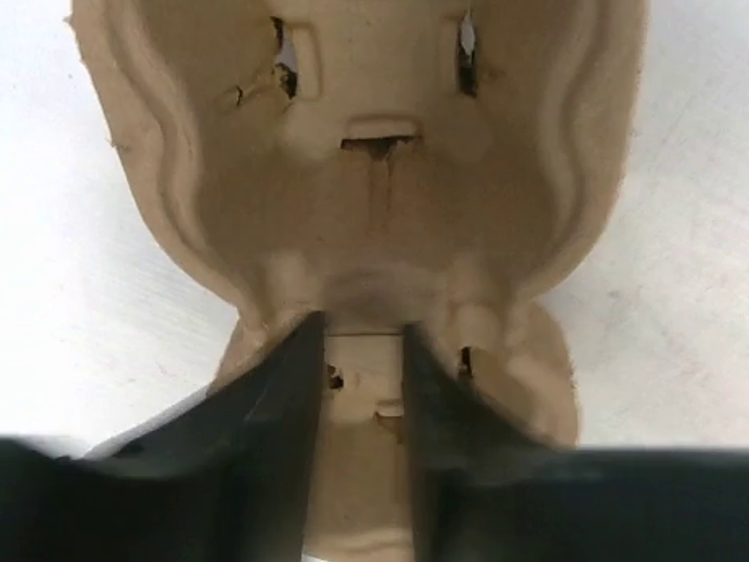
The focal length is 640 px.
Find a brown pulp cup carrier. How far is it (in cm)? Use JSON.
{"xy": [362, 67], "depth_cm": 14.8}
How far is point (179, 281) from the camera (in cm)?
24.4
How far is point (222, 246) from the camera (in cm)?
13.4
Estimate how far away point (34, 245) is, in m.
0.241
